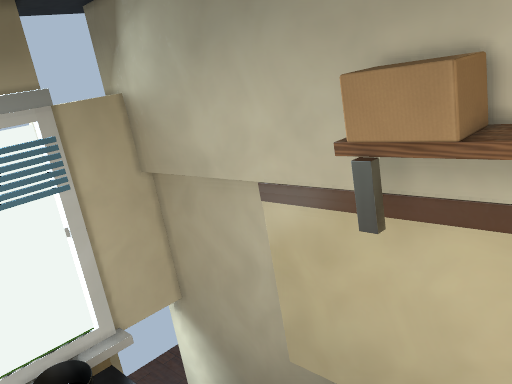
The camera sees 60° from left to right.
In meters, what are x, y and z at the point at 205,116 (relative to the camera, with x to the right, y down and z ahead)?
(-0.219, -0.328, 1.937)

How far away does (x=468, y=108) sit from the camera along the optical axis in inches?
39.51

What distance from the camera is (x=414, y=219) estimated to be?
1.351 m

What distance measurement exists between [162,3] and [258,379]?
193.4 cm

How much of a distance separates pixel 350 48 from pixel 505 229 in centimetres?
66.6

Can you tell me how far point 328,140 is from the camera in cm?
149.9

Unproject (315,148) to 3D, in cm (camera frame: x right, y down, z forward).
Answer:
(20.7, -15.1, 155.0)

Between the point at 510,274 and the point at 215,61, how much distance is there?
1267 millimetres

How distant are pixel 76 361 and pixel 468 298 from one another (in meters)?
1.739

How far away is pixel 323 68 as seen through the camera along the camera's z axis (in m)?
1.426

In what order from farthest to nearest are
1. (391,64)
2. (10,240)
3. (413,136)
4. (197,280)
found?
(197,280) → (10,240) → (391,64) → (413,136)

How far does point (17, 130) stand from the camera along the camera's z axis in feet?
6.659

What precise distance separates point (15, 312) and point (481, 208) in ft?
6.592

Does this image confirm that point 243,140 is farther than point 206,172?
No

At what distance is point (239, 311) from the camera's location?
7.683 ft

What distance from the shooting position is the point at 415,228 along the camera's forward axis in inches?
53.70

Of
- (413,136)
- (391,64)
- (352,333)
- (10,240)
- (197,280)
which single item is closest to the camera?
(413,136)

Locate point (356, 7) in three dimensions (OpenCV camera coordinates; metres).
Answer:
(0.289, -0.530, 1.281)

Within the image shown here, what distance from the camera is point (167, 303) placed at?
2.694 meters

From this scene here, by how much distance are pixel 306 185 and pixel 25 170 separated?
1316mm

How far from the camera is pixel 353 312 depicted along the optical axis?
1660mm

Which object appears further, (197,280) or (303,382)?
(197,280)

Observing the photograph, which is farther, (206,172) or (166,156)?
(166,156)
